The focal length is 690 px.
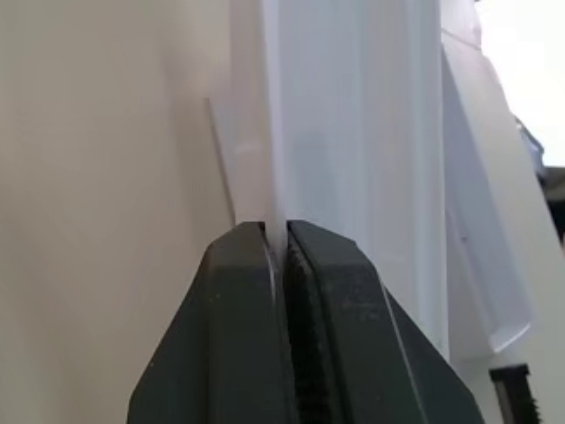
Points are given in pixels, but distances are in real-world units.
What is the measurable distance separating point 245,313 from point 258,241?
0.052 ft

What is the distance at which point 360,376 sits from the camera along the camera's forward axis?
6.6 cm

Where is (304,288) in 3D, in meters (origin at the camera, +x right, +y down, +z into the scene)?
(0.002, 0.009, 0.078)

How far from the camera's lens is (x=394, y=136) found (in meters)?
0.17

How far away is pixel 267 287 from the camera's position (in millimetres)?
76

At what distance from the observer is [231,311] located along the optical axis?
0.07m

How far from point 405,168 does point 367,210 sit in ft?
0.06

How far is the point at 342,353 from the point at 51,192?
0.12 m

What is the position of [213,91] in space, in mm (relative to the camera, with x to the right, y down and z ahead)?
(-25, -45, 252)

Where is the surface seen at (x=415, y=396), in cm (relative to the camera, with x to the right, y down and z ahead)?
(1.2, 1.7, 6.5)

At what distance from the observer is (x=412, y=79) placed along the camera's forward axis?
0.17m

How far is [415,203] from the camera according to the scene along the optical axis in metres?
0.17

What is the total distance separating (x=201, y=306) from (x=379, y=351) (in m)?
0.02

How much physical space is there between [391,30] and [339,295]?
0.350ft

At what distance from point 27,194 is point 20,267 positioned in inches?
0.76

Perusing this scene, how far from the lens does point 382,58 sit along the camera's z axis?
167 mm

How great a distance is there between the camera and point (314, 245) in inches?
3.37

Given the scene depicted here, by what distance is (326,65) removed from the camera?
0.15 m
